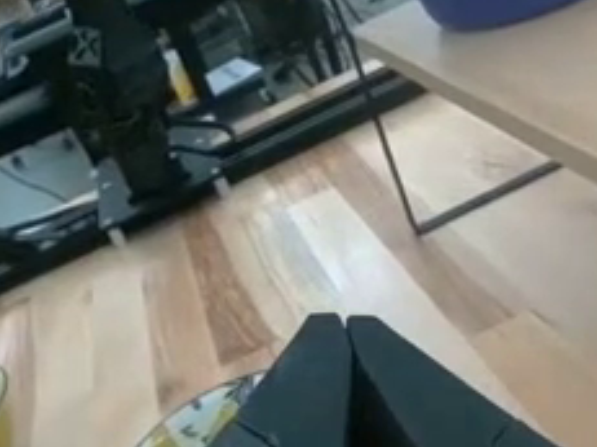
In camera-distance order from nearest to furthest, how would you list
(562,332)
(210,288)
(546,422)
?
(546,422) → (562,332) → (210,288)

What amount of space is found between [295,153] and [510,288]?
34.5 centimetres

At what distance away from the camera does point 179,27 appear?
1.240m

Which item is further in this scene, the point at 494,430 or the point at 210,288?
the point at 210,288

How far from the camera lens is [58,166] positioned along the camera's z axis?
1214 mm

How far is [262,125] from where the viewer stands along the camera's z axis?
844mm

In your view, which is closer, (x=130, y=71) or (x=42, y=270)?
(x=130, y=71)

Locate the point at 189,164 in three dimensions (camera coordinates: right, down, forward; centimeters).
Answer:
(-10.5, -5.7, 80.4)

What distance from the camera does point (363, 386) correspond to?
0.284 ft

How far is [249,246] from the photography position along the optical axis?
2.131 ft

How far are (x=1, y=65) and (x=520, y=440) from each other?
130.2cm

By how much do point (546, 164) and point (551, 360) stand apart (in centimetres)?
20.9

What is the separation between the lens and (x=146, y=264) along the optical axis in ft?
2.280

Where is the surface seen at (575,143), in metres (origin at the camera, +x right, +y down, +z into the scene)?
(0.086, -0.025, 0.266)

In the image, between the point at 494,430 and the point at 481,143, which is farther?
the point at 481,143

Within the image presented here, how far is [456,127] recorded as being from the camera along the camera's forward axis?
696 mm

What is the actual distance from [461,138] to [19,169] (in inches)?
31.16

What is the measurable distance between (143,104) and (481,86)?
45.0 centimetres

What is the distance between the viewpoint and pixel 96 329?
0.629 metres

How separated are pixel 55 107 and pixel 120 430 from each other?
2.642 ft

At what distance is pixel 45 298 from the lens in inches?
28.10

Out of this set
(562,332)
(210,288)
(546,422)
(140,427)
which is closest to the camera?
(546,422)

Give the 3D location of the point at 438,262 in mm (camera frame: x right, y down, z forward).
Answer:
(86, 24, 529)
